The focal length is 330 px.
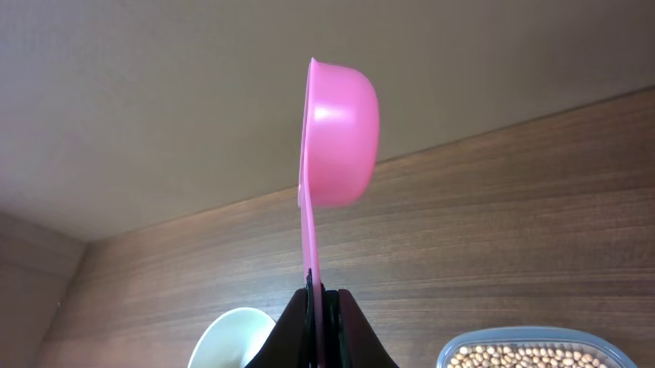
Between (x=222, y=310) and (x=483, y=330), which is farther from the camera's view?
(x=222, y=310)

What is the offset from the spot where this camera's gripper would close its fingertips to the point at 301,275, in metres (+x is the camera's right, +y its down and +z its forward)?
(-0.037, 0.118, 0.455)

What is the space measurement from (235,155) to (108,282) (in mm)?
560

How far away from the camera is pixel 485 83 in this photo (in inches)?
16.73

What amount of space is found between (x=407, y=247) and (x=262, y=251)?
27.7 centimetres

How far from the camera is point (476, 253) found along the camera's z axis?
1.401 feet

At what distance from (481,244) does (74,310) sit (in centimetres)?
99.6

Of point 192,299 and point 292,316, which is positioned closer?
point 292,316

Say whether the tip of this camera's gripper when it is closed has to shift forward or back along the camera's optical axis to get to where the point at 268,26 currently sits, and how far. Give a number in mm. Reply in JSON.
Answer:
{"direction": "forward", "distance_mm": 276}

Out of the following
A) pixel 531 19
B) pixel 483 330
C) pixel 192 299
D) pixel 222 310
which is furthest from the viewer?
pixel 192 299

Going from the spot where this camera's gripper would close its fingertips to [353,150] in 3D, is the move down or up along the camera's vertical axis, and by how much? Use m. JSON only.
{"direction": "up", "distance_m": 0.047}

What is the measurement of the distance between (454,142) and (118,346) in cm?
78.8

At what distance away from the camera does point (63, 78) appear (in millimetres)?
450

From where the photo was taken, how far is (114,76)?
1.451 feet

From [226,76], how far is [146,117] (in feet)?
0.55

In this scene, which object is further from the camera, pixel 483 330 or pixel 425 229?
pixel 425 229

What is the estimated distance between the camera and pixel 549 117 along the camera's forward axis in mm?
464

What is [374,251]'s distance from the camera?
50.2 cm

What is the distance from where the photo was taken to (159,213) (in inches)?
31.48

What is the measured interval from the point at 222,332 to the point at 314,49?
394 mm

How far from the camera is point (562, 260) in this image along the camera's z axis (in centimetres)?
37.5

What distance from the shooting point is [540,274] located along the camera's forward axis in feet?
1.24

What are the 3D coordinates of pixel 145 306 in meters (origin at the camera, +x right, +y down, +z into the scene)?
(-0.389, 0.268, 0.719)

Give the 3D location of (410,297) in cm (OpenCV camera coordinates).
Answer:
(11.6, 15.3, 44.1)

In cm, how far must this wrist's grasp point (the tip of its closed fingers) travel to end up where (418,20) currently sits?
35.2

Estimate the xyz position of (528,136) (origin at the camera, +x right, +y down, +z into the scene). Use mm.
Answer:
(289, -66, 465)

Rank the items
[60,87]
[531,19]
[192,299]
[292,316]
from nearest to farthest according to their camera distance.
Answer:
[292,316] → [531,19] → [60,87] → [192,299]
